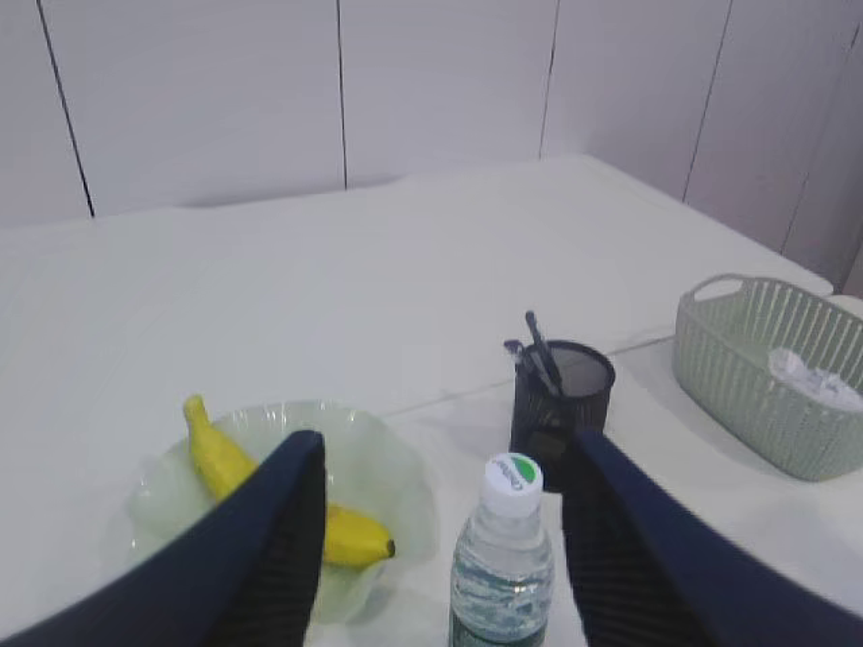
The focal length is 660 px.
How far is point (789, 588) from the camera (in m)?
0.071
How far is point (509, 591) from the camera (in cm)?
35.8
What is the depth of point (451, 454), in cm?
61.1
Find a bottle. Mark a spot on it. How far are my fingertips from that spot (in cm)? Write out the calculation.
Where the fingertips would meet: at (445, 477), depth: about 12.0 cm
Bottle: at (502, 568), depth: about 35.6 cm
Forward = object depth - fingertip depth = 35.6 - 12.0 = 23.6 cm
Right of the fingertips: about 3.4 cm
Down from the fingertips: about 11.0 cm
Total distance = sqrt(forward^2 + right^2 + down^2) = sqrt(23.6^2 + 3.4^2 + 11.0^2) = 26.3 cm
